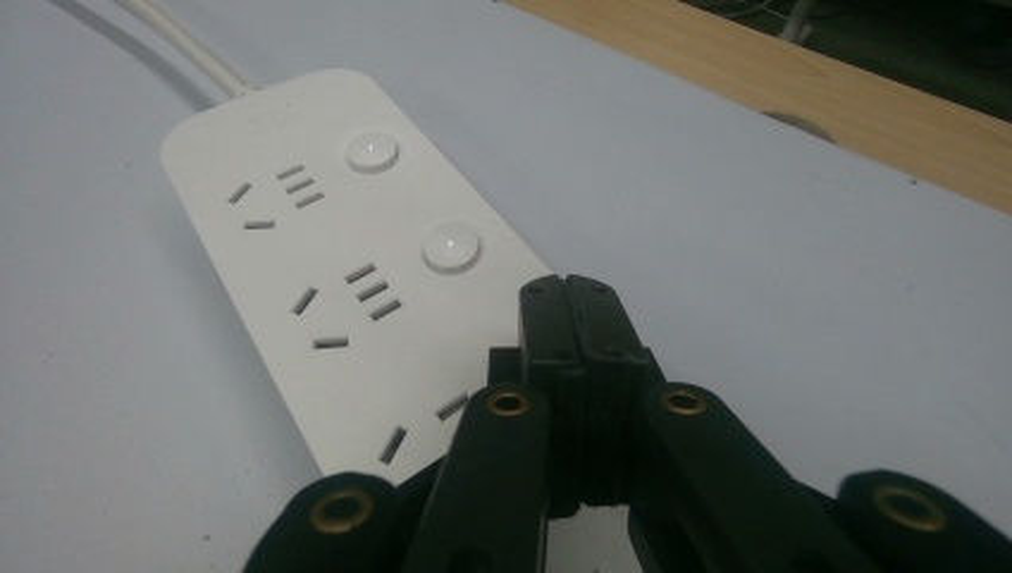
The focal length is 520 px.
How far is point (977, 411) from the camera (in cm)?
14.6
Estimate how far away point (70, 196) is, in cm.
17.7
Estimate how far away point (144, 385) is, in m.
0.14
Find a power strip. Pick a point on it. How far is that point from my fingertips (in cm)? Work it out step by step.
Where the fingertips would meet: at (546, 316), depth ≈ 11.2 cm
Power strip: at (373, 266), depth ≈ 12.7 cm
Ahead = object depth - fingertip depth = 12.7 - 11.2 = 1.5 cm
Right of the fingertips ≈ -4.1 cm
Down from the fingertips ≈ -1.1 cm
Distance = √(ahead² + right² + down²) = √(1.5² + (-4.1)² + (-1.1)²) = 4.5 cm
